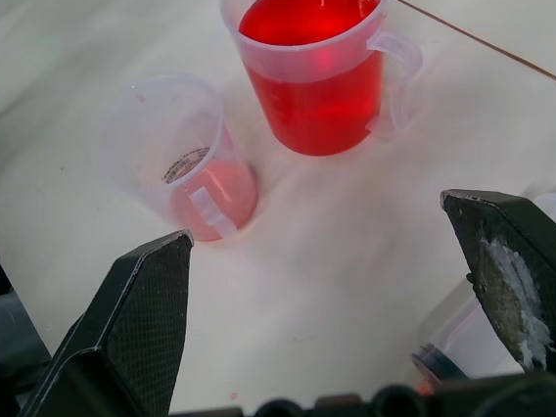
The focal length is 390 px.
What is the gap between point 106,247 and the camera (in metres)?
0.267

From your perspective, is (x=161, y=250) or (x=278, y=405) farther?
(x=161, y=250)

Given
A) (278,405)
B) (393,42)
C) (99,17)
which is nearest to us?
(278,405)

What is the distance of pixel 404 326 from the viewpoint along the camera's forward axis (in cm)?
21.5

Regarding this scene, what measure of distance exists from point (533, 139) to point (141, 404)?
270 millimetres

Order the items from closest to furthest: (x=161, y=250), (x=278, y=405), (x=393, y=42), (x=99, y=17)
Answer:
(x=278, y=405)
(x=161, y=250)
(x=393, y=42)
(x=99, y=17)

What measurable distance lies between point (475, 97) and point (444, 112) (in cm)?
2.4

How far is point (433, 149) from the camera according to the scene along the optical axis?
0.836 feet

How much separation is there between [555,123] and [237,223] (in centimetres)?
21.6

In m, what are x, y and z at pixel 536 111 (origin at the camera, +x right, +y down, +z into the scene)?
(0.172, -0.065, 0.252)

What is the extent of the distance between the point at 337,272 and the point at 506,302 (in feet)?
0.528

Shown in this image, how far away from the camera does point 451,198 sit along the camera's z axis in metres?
0.096

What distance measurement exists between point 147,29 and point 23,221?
0.204 meters

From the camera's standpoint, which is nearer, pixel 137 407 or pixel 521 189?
pixel 137 407

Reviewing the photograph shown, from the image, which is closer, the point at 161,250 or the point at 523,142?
the point at 161,250

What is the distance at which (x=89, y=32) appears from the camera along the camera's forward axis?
37.0 cm

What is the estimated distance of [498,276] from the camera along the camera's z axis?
2.99 inches

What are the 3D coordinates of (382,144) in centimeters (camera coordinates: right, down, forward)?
(7.2, -4.4, 26.4)

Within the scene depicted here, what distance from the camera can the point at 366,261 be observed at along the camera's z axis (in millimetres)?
234

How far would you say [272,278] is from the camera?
9.33 inches

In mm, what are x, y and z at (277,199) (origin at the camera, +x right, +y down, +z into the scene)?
(0, -6, 260)

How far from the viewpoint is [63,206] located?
289mm

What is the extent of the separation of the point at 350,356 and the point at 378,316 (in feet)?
0.090
